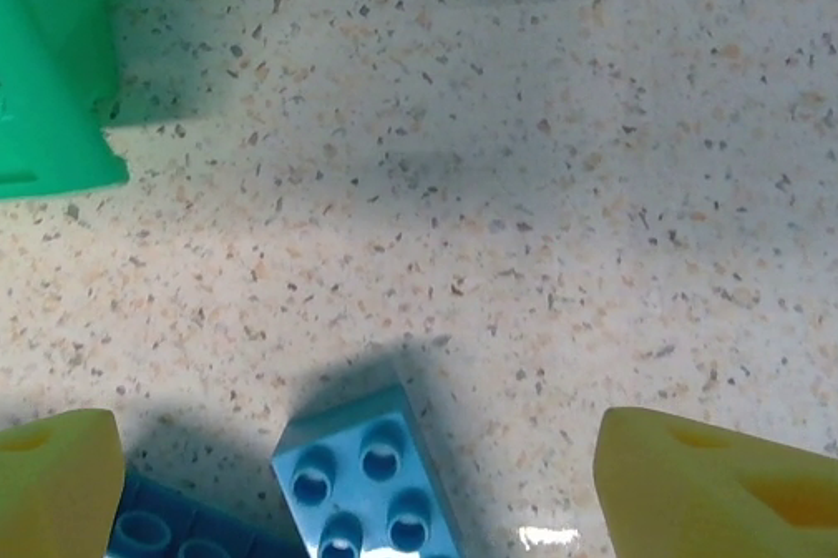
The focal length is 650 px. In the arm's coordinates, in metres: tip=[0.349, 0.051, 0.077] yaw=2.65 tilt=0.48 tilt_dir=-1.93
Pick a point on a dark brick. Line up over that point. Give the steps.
Dark brick: at (199, 547)
Where the gripper would land: (375, 343)
Error right in the image ≈ -0.042 m
Error up in the image ≈ -0.046 m
Image right, in the arm's axes = (cos(yaw), sin(yaw)) = (cos(2.65), sin(2.65)) = (-0.882, 0.472)
Image up, in the arm's axes = (-sin(yaw), cos(yaw)) = (-0.472, -0.882)
Move = error right × image right + error up × image up = -0.042 × (-0.882, 0.472) + (-0.046) × (-0.472, -0.882) = (0.059, 0.021) m
New position = tip + move = (0.349, 0.051) + (0.059, 0.021) = (0.408, 0.072) m
Distance to move = √(0.059² + 0.021²) = 0.063 m
Lined up before moving (within 0.02 m)? 0.063 ≥ 0.02, so no
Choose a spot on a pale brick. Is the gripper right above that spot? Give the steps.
Pale brick: at (370, 500)
Where the gripper would land: (375, 343)
Error right in the image ≈ -0.001 m
Error up in the image ≈ -0.030 m
Image right, in the arm's axes = (cos(yaw), sin(yaw)) = (cos(2.65), sin(2.65)) = (-0.882, 0.472)
Image up, in the arm's axes = (-sin(yaw), cos(yaw)) = (-0.472, -0.882)
Move = error right × image right + error up × image up = -0.001 × (-0.882, 0.472) + (-0.030) × (-0.472, -0.882) = (0.015, 0.026) m
New position = tip + move = (0.349, 0.051) + (0.015, 0.026) = (0.364, 0.077) m
Distance to move = √(0.015² + 0.026²) = 0.030 m
Lined up (within 0.02 m)? 0.030 ≥ 0.02, so no
